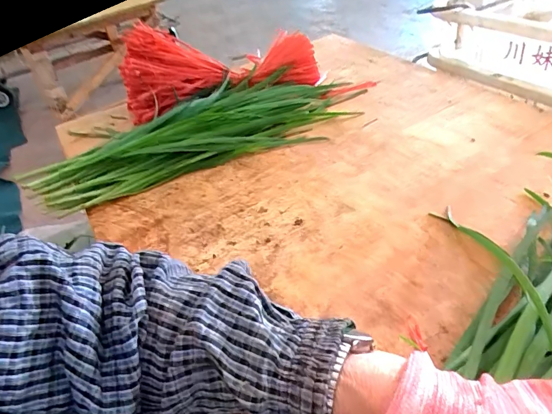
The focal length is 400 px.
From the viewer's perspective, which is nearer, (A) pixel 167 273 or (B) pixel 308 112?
(A) pixel 167 273

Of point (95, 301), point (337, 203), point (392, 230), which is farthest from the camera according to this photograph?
point (337, 203)

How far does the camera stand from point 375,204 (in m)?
0.452

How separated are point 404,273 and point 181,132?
0.333 meters

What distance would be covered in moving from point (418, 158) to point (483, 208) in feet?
0.341

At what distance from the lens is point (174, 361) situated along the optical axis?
0.217m

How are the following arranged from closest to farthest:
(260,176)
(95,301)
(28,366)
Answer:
(28,366)
(95,301)
(260,176)

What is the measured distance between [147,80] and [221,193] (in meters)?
0.243

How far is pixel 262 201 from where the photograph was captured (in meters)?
0.479

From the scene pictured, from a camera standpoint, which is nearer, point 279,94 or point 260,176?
point 260,176

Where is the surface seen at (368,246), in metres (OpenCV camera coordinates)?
(0.094, 0.040, 0.410)

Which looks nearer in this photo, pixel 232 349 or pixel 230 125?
pixel 232 349

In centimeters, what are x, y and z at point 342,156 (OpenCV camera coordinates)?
(8.7, -6.6, 52.4)

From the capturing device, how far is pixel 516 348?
25.1 centimetres

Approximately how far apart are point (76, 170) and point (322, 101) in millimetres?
362

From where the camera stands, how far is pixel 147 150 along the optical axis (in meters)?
0.523

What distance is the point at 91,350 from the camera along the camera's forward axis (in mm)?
217

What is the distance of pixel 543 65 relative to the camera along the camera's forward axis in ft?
2.257

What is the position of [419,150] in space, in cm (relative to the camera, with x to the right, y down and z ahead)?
(18.6, -7.3, 52.2)

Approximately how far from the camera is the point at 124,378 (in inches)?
8.63

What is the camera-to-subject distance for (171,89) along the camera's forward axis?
0.613m

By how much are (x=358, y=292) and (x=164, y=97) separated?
0.435 meters

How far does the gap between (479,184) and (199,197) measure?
13.22 inches
